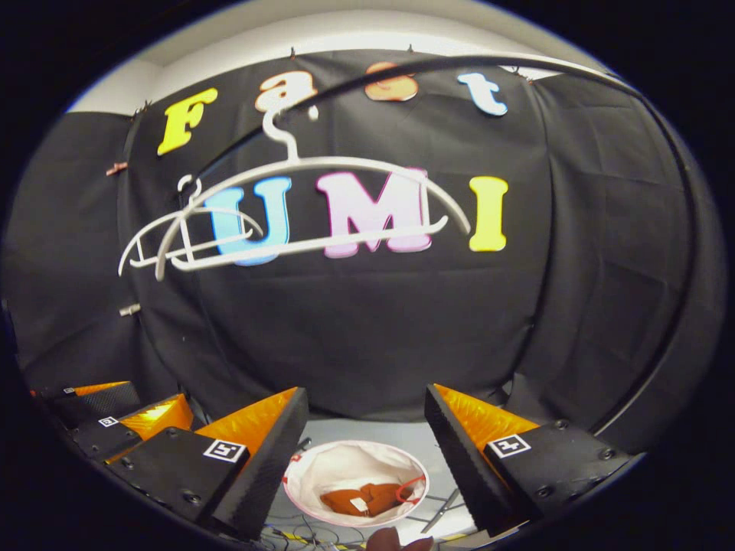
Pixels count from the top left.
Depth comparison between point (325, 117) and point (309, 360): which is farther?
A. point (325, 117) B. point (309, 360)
B
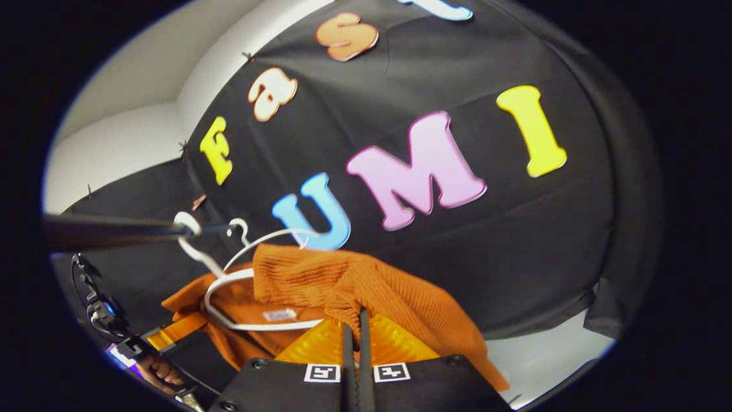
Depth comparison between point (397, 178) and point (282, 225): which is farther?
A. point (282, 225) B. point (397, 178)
A
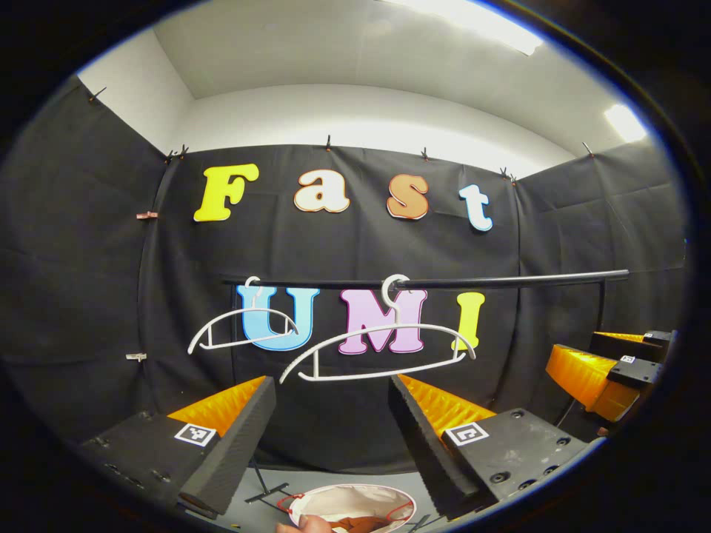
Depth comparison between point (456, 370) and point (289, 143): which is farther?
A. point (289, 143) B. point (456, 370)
A
